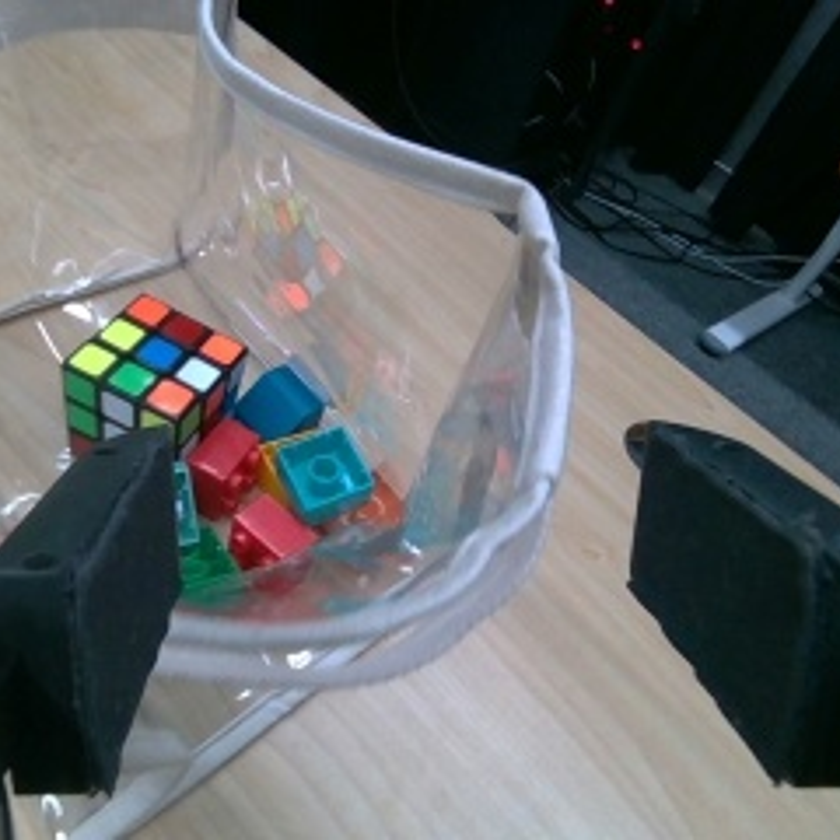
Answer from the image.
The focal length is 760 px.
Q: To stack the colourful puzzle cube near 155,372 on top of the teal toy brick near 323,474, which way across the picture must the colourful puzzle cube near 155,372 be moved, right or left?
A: Right
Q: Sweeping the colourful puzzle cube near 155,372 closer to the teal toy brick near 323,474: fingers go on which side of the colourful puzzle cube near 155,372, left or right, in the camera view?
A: Left
